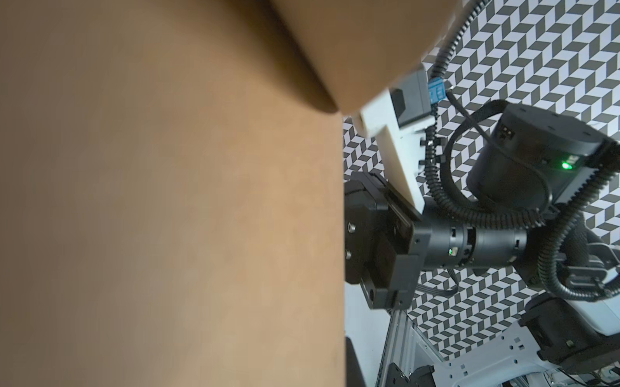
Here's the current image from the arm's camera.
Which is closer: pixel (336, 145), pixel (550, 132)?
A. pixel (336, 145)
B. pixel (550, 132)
A
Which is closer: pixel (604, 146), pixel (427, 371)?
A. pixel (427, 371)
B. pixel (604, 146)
B
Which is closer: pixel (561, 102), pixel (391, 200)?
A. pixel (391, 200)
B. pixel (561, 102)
A
